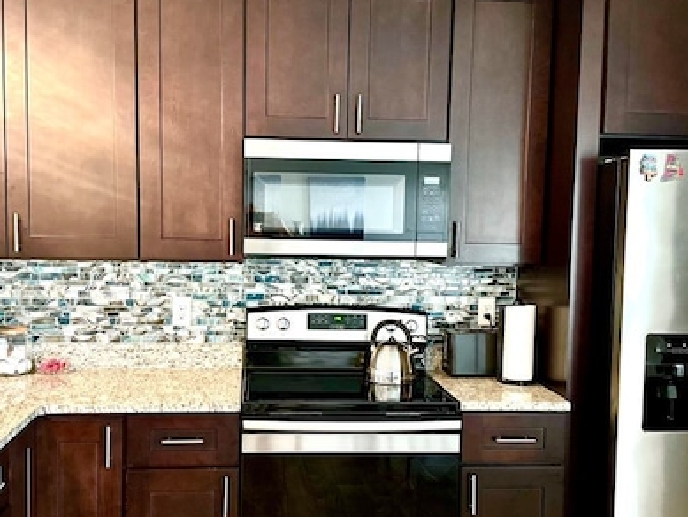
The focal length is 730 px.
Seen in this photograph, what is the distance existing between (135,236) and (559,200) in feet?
5.02

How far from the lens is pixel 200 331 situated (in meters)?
2.92

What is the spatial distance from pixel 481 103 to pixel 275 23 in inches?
31.9

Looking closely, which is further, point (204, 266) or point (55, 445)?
point (204, 266)

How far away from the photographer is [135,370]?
2.80m

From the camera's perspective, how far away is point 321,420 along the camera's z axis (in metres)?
2.36

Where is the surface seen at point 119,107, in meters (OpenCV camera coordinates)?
(-0.79, -0.53, 2.57)

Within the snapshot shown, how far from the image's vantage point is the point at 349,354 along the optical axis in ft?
9.62

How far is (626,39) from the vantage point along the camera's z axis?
2.51m

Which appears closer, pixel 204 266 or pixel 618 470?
pixel 618 470

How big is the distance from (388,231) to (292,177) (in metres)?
0.40

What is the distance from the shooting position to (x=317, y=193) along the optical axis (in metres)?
2.65

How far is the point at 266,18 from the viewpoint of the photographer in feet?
8.60

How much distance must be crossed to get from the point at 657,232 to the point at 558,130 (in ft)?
1.89

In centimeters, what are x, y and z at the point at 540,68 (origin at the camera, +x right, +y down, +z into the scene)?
(72, -70, 275)

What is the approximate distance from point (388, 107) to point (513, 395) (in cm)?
113

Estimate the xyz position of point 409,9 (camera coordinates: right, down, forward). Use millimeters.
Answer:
(236, -900, 2688)

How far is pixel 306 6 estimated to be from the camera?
2.64 meters

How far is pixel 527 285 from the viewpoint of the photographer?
295cm

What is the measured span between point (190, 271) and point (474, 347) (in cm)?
117
